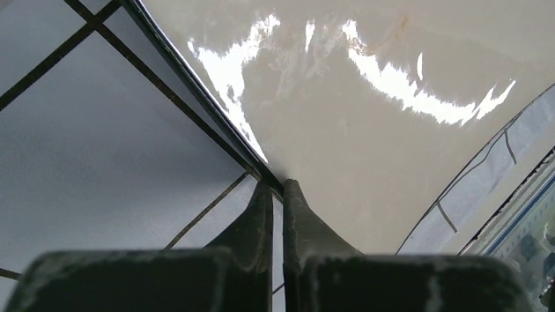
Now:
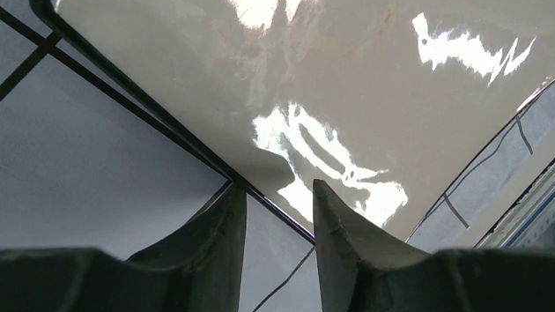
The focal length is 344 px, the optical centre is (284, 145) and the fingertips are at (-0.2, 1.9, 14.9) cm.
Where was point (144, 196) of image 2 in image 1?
[167, 182]
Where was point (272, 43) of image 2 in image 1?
[304, 38]
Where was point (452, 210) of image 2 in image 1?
[443, 215]
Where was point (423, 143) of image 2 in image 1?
[424, 147]
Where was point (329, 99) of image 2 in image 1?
[346, 95]
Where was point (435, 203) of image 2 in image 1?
[429, 208]
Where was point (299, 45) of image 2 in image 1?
[327, 41]
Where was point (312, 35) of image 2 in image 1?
[338, 33]
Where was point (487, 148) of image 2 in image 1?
[478, 156]
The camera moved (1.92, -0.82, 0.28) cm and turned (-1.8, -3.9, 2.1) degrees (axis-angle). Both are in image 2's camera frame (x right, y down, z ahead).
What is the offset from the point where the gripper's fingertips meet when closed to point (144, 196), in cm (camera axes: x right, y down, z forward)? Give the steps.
Match in image 1: (167, 182)
Lens distortion: small
Corrected for the turn = (167, 182) rotated by (1.8, 3.9, -2.1) degrees = (194, 174)
Shift in x = 194 - 144 = 50 px
Pixels from centre = 194 - 284 = -90 px
Depth = (focal length × move right - pixels from centre × move ahead) / shift = (344 × 1.92 - (-90) × 0.28) / 50 = (660.48 - (-25.2)) / 50 = 685.68 / 50 = 13.7 cm
Right of the camera = (x - centre x) × depth / focal length = (144 - 284) × 13.7 / 344 = -5.6 cm
Down from the camera = (y - centre y) × depth / focal length = (196 - 145) × 13.7 / 344 = 2.0 cm
Offset = (right, down, depth) - fingertips = (-5.6, 2.0, 13.7) - (-0.2, 1.9, 14.9) = (-5.4, 0.1, -1.2) cm
Between the fingers? no
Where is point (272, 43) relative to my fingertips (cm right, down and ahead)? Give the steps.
Match in image 1: (304, 38)
Lens distortion: small
Corrected for the turn = (304, 38) rotated by (1.8, 3.9, -2.1) degrees = (324, 24)
Shift in x = 324 - 272 = 52 px
Pixels from centre = 324 - 284 = 40 px
Depth = (focal length × move right - pixels from centre × move ahead) / shift = (344 × 1.92 - 40 × 0.28) / 52 = (660.48 - 11.2) / 52 = 649.28 / 52 = 12.5 cm
Right of the camera = (x - centre x) × depth / focal length = (272 - 284) × 12.5 / 344 = -0.4 cm
Down from the camera = (y - centre y) × depth / focal length = (43 - 145) × 12.5 / 344 = -3.7 cm
Offset = (right, down, depth) - fingertips = (-0.4, -3.7, 12.5) - (-0.2, 1.9, 14.9) = (-0.2, -5.6, -2.4) cm
Between the fingers? no
